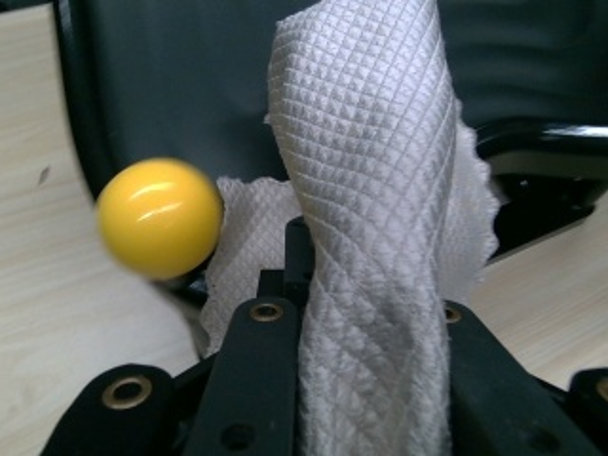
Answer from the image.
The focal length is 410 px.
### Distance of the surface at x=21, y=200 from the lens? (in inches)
10.6 inches

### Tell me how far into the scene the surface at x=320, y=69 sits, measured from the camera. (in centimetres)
8.7 centimetres

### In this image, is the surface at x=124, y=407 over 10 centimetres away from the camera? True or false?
False

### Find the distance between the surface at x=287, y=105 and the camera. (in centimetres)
8.8 centimetres

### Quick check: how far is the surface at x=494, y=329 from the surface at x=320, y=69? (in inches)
8.1 inches

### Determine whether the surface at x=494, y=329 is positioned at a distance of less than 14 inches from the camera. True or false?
True

